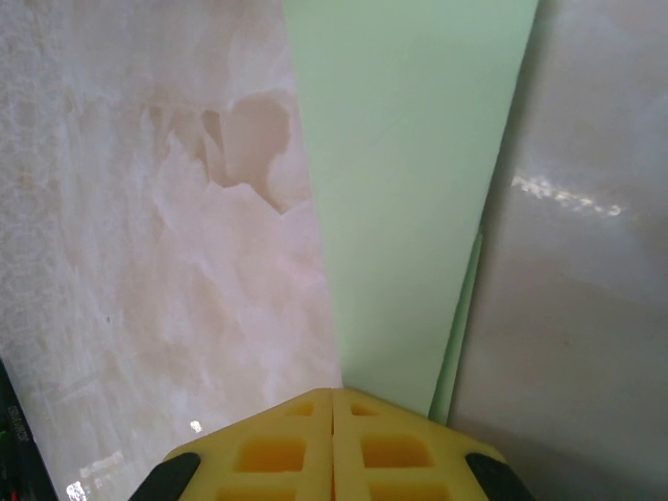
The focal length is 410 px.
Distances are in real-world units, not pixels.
Distance (the spot at pixel (459, 425), the spot at pixel (394, 90))	6.2cm
Distance (the spot at pixel (162, 18), the spot at pixel (531, 25))	12.0cm
Distance (the spot at pixel (50, 359), the spot at pixel (196, 153))	21.9cm
the spot at pixel (50, 359) camera depth	26.2cm
the spot at pixel (531, 25) z distance from camera	6.0cm
distance camera to the spot at pixel (196, 153)	12.5cm
closer to viewer the spot at pixel (162, 18) vs the spot at pixel (394, 90)	the spot at pixel (394, 90)
